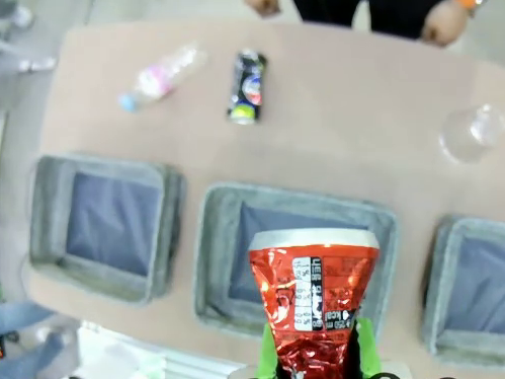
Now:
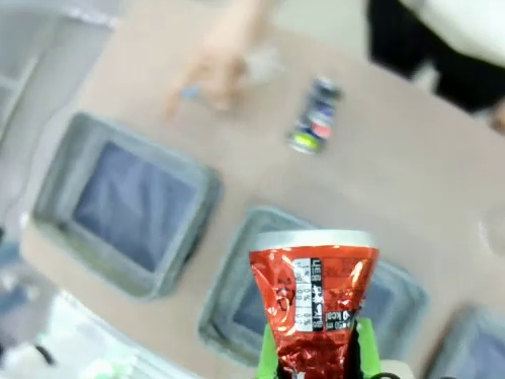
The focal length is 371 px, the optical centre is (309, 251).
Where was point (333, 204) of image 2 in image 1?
[287, 161]
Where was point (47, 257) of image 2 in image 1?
[56, 294]
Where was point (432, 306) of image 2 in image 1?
[408, 227]
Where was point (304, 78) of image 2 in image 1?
[229, 56]
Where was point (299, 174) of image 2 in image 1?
[248, 144]
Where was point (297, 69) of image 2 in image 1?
[218, 50]
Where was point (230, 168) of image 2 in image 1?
[185, 160]
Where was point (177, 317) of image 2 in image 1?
[181, 309]
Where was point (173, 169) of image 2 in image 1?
[137, 178]
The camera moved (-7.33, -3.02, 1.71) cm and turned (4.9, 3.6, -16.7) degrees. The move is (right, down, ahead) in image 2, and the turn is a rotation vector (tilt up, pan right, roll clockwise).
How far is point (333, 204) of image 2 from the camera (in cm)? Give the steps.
Match in image 1: (287, 161)
Lens distortion: small
With the camera's turn undone = (287, 161) rotated by (-4.9, -3.6, 16.7) degrees = (286, 187)
Shift in x = 286 - 333 = -47 px
Pixels from centre = 286 - 309 = -23 px
Depth = (focal length * move right - pixels from centre * move ahead) / shift = (371 * (-7.33) - (-23) * 1.71) / (-47) = (-2719.43 - (-39.33)) / (-47) = -2680.1 / (-47) = 57.0 cm
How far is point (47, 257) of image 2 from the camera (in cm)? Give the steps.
Match in image 1: (56, 294)
Lens distortion: too large to triangulate
Estimated depth: about 58.9 cm
